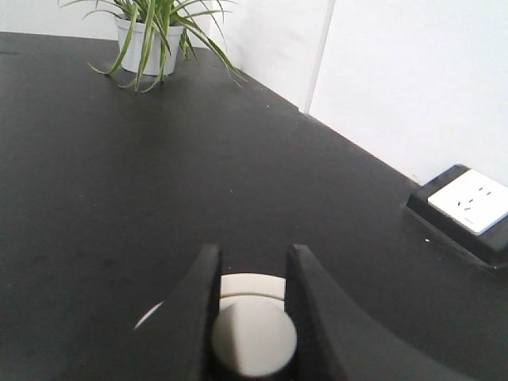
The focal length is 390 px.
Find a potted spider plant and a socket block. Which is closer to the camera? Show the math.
Potted spider plant: pixel (154, 27), depth: about 91.8 cm
Socket block: pixel (463, 202), depth: about 54.5 cm
Comparison: 54.5 < 91.8
Closer to the camera: socket block
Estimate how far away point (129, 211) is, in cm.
48.1
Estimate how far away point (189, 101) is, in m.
0.90
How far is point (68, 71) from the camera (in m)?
0.96
